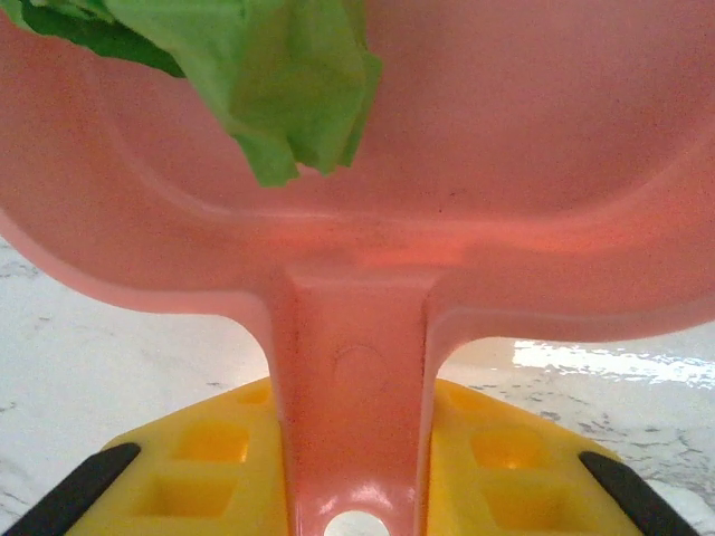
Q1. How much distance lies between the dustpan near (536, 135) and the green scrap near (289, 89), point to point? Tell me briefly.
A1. roughly 49 mm

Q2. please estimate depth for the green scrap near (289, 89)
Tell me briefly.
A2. Depth: 66 mm.

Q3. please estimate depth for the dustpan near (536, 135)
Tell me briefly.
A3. 85 mm from the camera.

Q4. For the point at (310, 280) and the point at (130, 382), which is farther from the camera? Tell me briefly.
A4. Farther: the point at (130, 382)

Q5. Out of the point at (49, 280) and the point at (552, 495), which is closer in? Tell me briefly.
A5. The point at (552, 495) is closer.

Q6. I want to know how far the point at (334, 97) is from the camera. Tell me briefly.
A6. 70 mm.

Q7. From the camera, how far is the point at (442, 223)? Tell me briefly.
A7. 92 mm or so.

